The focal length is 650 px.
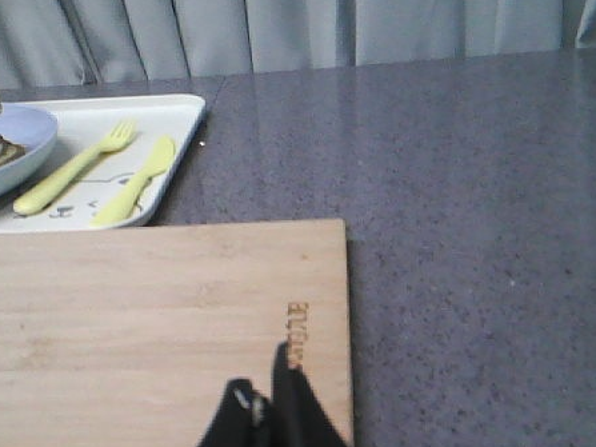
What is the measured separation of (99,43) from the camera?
28.34 inches

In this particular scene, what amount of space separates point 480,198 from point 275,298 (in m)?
0.175

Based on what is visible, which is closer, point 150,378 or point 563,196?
point 150,378

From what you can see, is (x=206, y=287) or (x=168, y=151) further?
(x=168, y=151)

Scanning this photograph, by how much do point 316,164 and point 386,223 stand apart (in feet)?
0.347

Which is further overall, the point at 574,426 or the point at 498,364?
the point at 498,364

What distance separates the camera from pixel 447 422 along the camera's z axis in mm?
264

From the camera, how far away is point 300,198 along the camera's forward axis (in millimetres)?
446

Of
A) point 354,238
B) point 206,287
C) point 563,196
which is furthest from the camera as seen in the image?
point 563,196

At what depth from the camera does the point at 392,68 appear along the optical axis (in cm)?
68.9

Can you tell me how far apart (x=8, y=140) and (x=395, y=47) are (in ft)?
1.299

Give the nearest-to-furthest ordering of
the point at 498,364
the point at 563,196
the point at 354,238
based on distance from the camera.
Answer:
the point at 498,364
the point at 354,238
the point at 563,196

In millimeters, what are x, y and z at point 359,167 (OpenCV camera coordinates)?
(45, -41, 481)

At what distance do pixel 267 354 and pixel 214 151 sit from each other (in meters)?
0.282

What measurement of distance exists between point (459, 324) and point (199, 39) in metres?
0.486

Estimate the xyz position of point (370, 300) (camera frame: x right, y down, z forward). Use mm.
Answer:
(37, 40, 338)

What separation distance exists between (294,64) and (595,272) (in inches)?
17.46

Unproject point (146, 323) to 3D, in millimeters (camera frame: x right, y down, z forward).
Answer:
(-73, 48, 309)

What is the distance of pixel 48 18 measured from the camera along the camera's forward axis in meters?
0.700

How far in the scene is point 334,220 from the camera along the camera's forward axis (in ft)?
1.247

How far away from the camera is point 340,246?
357mm

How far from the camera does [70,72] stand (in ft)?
2.402

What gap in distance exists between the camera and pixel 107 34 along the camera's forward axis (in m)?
0.714
